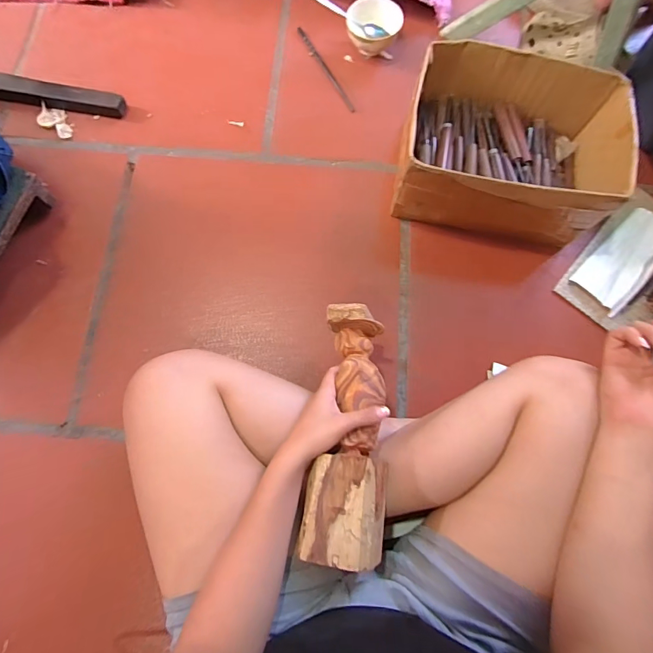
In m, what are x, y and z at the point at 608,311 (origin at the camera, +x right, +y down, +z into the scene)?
(0.480, -0.026, 0.665)

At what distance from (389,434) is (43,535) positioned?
1.763 ft

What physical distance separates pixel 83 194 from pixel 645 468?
2.916ft

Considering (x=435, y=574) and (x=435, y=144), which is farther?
(x=435, y=144)

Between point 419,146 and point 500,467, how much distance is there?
52.0cm

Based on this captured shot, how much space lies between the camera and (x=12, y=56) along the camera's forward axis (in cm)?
79.6

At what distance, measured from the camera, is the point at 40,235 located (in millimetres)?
665

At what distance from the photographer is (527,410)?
17.41 inches

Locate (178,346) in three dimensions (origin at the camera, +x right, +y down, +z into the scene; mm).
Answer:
(-246, 33, 648)

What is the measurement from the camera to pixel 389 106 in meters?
0.747

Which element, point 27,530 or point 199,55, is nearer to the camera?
point 27,530

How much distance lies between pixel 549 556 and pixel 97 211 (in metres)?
0.830

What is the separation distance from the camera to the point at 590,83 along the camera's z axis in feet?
2.084

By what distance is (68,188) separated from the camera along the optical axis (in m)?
0.698

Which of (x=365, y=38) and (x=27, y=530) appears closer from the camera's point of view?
(x=27, y=530)

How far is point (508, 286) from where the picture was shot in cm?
68.5

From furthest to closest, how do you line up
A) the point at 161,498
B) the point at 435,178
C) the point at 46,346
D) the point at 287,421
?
the point at 46,346 > the point at 435,178 > the point at 287,421 > the point at 161,498

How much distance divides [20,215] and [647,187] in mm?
1063

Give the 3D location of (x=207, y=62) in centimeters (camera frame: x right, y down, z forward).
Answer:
(-24.2, -53.9, 79.6)

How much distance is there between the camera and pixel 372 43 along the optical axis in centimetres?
77.3

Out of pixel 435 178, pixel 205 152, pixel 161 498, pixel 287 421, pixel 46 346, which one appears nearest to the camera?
pixel 161 498

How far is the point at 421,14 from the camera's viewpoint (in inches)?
31.41

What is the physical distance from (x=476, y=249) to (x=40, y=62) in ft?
3.107
